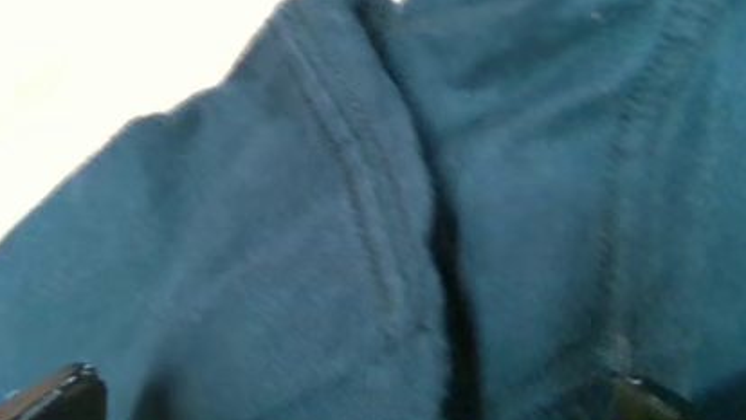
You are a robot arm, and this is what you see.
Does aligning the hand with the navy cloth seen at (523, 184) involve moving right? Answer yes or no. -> yes
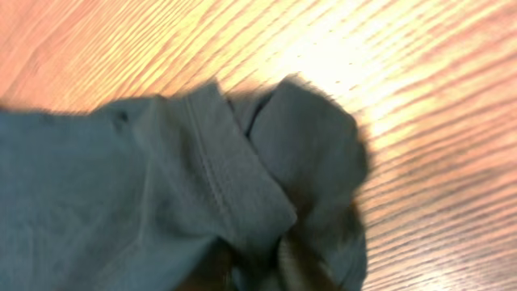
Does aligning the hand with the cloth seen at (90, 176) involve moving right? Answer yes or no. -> no
